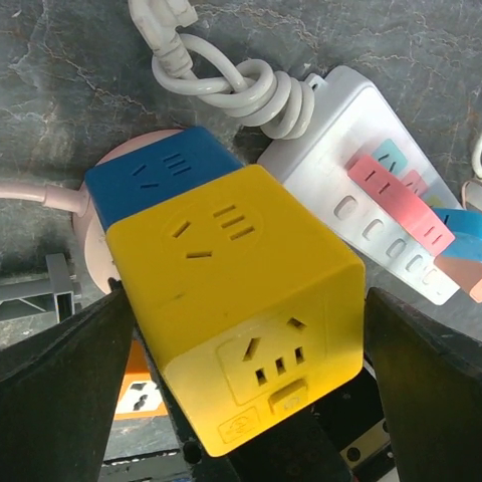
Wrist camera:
Prompt: Which side of the white power strip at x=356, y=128, left or right in the image, would need padding to protect it from a sideways knock against the blue cube at x=179, y=163?
Response: left

Prompt: Would the blue cube at x=179, y=163 need a longer hook than the yellow cube adapter to pull it in to the camera?
Response: yes

Prompt: After a quarter turn counterclockwise, is the white power strip below or above the yellow cube adapter?
Response: above

Prompt: If the gripper always grabs whichever remaining object is closest to the camera, would it grab the white power strip earlier than the yellow cube adapter?
Response: no

